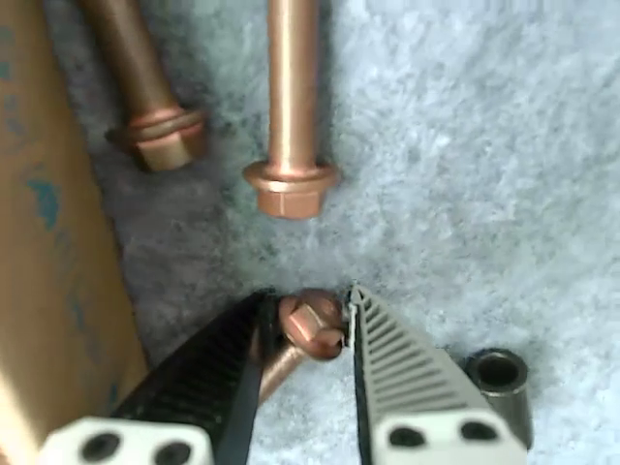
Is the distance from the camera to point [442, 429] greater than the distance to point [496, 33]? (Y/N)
N.

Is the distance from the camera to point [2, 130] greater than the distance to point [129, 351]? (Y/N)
N.

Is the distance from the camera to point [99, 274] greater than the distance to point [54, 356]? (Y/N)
Y.

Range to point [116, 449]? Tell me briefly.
Close to 0.073 m.

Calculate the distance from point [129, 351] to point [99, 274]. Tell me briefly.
The distance is about 0.026 m.

